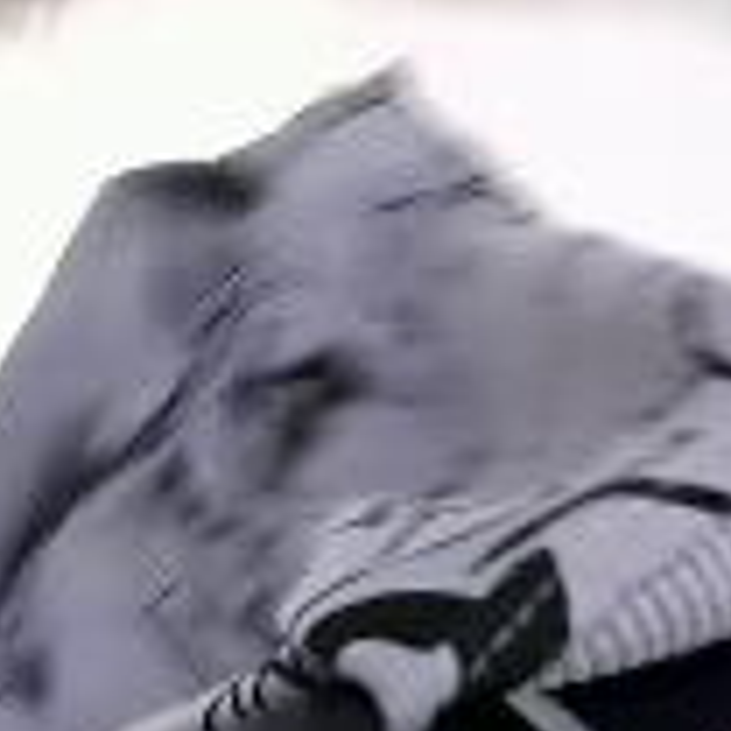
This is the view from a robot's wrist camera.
sensor-to-surface at [593, 38] distance (m) = 0.661
depth to the surface at [650, 31] (m) = 0.667
measured distance the surface at [720, 256] to the surface at [650, 31] (m) = 0.095
the surface at [720, 256] depth value (m) = 0.641
the surface at [24, 38] range from camera (m) = 0.620
sensor-to-surface at [80, 179] distance (m) = 0.605
range to the surface at [383, 24] (m) = 0.647
depth to the surface at [31, 101] (m) = 0.611
